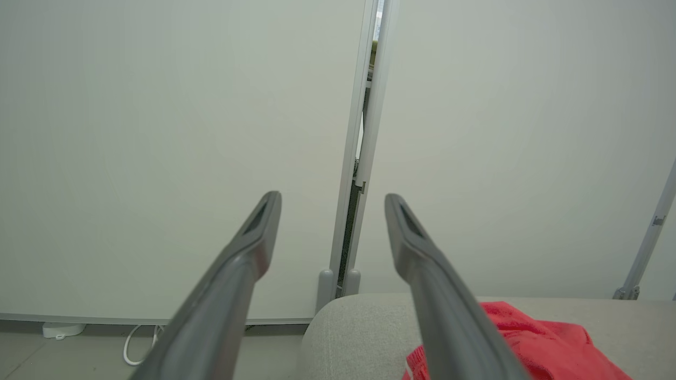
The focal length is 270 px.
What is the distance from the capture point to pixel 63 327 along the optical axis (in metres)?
0.67

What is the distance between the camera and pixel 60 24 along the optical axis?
19.12 inches

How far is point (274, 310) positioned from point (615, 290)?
4.219 ft

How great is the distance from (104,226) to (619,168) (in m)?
1.48

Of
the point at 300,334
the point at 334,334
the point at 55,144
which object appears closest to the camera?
the point at 334,334

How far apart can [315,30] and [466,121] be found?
439 millimetres

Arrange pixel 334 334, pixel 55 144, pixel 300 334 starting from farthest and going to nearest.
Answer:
pixel 300 334 → pixel 55 144 → pixel 334 334

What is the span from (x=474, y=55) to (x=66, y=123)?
3.111 feet

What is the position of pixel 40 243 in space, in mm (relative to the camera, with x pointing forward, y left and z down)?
(590, 715, 128)

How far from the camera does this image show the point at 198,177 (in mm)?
618

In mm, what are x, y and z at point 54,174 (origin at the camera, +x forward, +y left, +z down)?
(557, 639, -35)

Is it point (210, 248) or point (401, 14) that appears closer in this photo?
point (401, 14)

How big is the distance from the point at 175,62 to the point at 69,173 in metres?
0.35

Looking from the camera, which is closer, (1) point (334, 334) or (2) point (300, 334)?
(1) point (334, 334)

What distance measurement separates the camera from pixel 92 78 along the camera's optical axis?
20.62 inches

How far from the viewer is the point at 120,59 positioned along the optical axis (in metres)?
0.53

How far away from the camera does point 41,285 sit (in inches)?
24.26

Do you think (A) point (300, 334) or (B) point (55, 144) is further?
(A) point (300, 334)

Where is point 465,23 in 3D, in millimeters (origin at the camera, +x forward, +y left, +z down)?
(616, -303, -397)

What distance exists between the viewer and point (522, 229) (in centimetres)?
82.0

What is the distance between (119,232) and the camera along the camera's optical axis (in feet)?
2.03

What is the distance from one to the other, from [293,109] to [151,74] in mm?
309

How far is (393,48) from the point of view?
61.3cm
